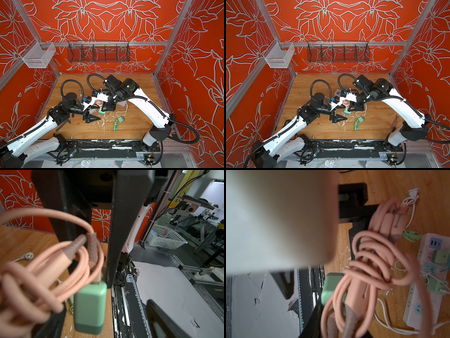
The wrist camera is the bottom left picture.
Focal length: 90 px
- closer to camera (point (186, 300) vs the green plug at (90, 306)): The green plug at (90, 306)
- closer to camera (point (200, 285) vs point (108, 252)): Point (108, 252)
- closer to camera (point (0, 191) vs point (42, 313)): Point (42, 313)
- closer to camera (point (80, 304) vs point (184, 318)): Point (80, 304)
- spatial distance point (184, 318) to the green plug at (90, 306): 53 centimeters
